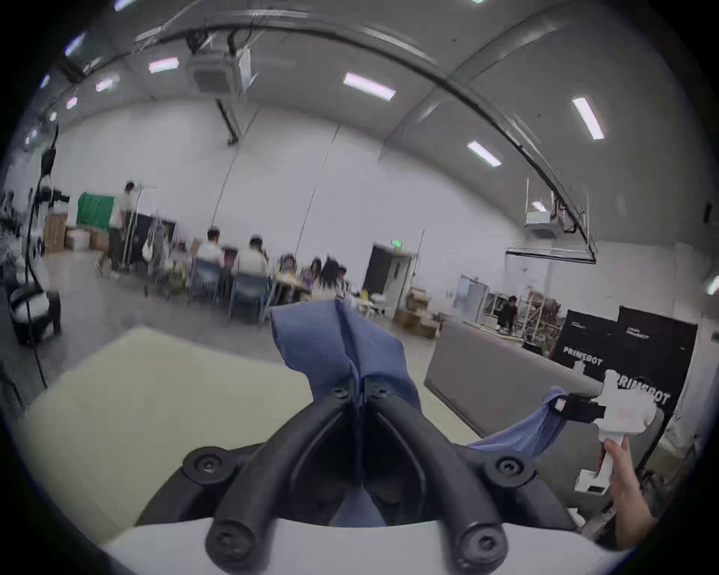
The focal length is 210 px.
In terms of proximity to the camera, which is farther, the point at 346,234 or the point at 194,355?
the point at 346,234

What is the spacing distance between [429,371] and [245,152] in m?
6.71

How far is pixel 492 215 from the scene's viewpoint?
300.27 inches

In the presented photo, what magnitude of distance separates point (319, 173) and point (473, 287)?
7.01 m

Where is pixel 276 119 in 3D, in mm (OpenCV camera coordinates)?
(-2502, -5084, 4760)

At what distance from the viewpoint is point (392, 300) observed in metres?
7.25

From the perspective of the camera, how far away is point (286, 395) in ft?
3.04

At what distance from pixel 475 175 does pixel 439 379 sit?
736.2cm

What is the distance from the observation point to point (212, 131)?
13.776 feet

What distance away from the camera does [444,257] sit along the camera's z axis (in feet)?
23.53

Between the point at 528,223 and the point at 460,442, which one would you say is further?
the point at 528,223

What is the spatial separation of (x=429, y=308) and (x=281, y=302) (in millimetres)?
5065

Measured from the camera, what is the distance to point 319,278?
9.291ft

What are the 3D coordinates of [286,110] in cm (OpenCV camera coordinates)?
(-225.4, -545.0, 478.1)

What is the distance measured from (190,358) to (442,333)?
158.6 cm

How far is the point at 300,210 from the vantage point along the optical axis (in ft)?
18.07

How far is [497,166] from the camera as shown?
4.93 meters

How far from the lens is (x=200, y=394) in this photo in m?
0.68

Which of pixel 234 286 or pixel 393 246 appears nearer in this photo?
pixel 234 286

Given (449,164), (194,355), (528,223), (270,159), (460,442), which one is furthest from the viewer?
(449,164)

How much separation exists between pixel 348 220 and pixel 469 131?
13.870 ft

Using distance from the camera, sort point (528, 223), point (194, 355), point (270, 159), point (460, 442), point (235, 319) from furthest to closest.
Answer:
1. point (270, 159)
2. point (528, 223)
3. point (235, 319)
4. point (194, 355)
5. point (460, 442)

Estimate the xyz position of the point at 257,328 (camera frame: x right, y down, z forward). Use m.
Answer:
(-1.516, 0.598, 2.904)
